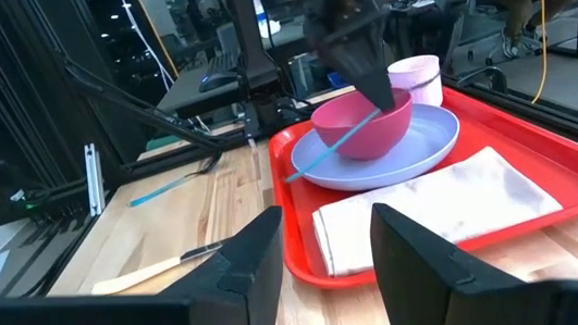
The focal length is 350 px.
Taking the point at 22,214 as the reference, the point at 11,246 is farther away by 2.1 meters.
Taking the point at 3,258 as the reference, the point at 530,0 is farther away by 0.5 meters.
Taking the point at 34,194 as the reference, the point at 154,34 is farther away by 2.8 meters.
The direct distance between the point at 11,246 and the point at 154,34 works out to 2.3 meters.
